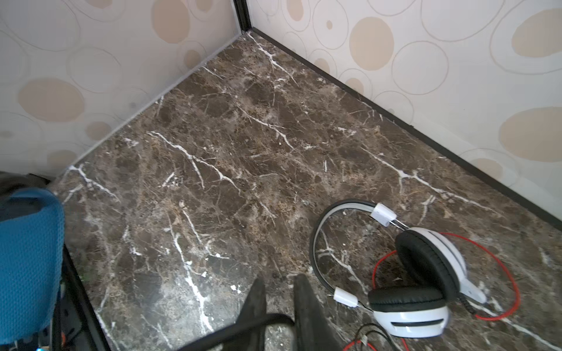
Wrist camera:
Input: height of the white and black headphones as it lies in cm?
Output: 10 cm
